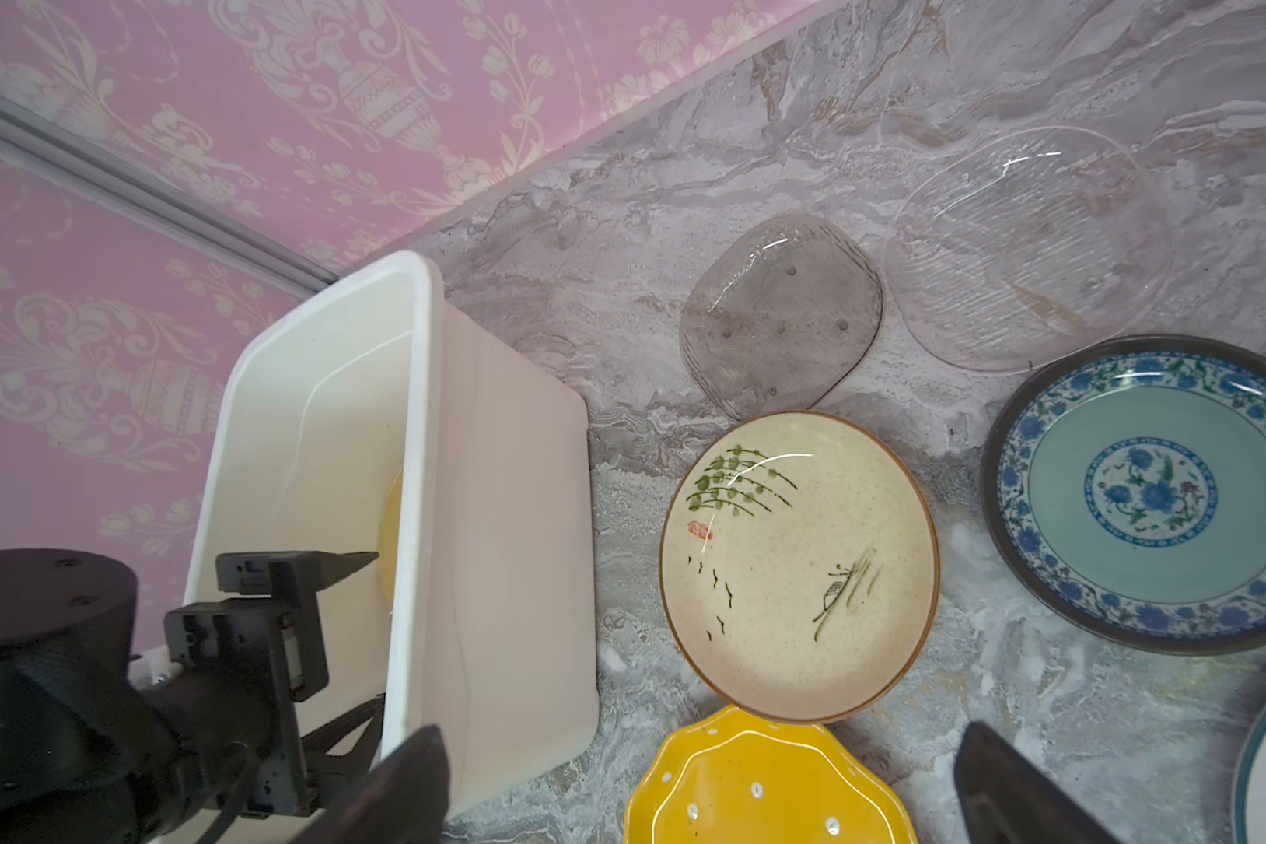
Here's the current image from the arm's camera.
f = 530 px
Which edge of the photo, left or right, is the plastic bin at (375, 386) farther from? right
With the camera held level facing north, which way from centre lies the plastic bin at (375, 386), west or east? west
